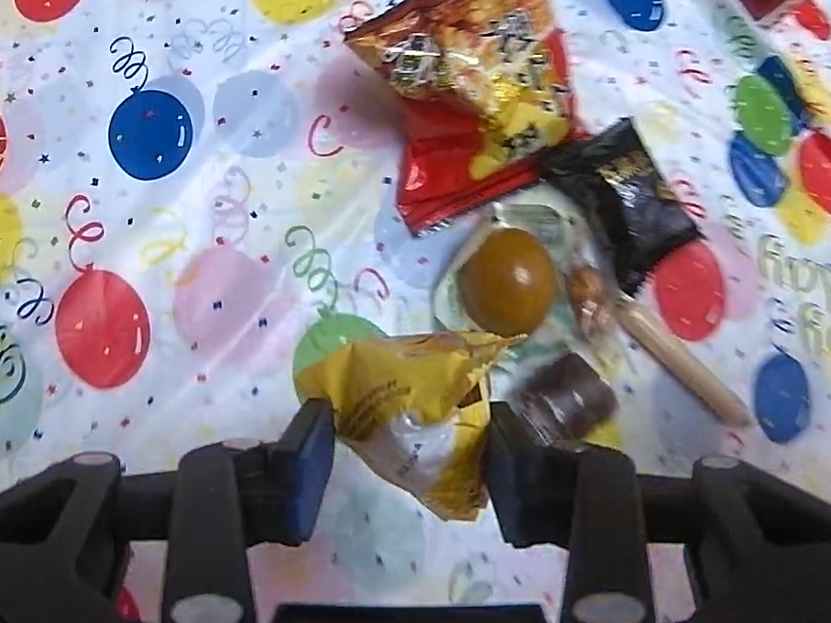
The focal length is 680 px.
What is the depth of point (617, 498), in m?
0.09
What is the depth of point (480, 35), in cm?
25.6
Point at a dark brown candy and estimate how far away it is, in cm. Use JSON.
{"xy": [606, 173], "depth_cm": 28.7}
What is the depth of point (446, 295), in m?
0.28
